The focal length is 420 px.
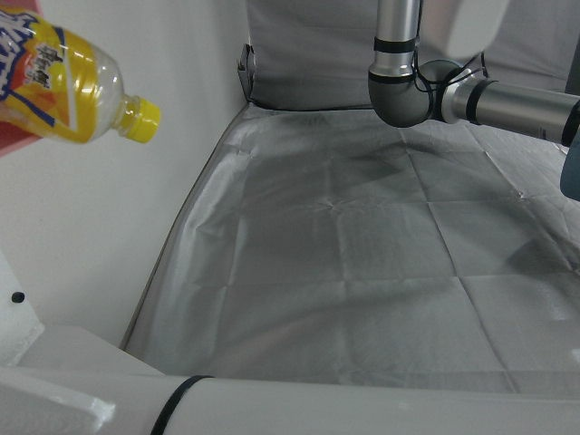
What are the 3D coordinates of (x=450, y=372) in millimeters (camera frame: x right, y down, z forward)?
(194, 188, 508)

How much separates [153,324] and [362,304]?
0.968ft

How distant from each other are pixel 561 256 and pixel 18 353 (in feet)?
2.414

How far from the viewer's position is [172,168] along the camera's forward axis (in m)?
0.721

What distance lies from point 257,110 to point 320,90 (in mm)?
227

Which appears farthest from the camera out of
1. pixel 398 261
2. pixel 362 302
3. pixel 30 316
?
pixel 398 261

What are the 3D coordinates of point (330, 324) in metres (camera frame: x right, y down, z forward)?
(0.053, 0.147, 0.573)

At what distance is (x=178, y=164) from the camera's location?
747 mm

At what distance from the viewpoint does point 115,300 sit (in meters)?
0.543

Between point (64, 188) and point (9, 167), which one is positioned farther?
point (64, 188)

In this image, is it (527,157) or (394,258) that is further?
(527,157)

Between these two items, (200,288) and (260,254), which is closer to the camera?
(200,288)

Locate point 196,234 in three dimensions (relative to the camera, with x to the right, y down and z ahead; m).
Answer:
(-0.165, 0.029, 0.725)

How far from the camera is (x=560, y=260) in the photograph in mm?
662

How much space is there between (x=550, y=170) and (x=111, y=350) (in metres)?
0.904

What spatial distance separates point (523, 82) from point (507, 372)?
1.015 m

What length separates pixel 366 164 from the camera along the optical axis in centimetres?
93.5

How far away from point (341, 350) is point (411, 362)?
0.088 m

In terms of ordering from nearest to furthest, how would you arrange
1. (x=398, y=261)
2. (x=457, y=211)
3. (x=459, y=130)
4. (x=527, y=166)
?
1. (x=398, y=261)
2. (x=457, y=211)
3. (x=527, y=166)
4. (x=459, y=130)

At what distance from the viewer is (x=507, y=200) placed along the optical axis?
80.0 centimetres

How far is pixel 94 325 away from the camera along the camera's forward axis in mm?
497

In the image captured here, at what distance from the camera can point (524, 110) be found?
76.3cm

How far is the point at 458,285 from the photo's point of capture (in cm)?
62.4
